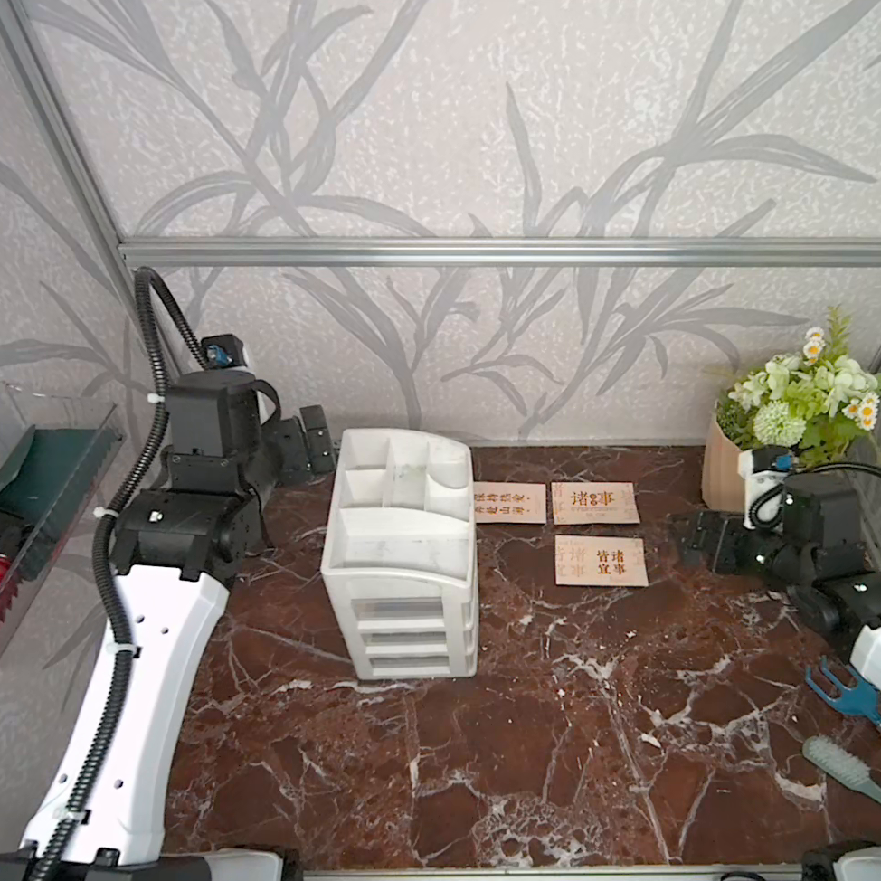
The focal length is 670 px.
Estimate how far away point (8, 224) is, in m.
0.78
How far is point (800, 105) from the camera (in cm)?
83.7
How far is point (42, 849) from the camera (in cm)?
38.1
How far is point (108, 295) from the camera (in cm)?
97.1
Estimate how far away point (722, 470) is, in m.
1.04
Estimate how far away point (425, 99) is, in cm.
83.0
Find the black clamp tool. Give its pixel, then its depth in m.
(11, 530), 0.667 m
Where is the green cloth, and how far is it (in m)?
(43, 482), 0.752 m
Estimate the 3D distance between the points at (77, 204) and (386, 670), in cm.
75.1
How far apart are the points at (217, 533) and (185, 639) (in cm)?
7.5
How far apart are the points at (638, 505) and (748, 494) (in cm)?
41.3
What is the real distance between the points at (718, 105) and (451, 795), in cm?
93.1
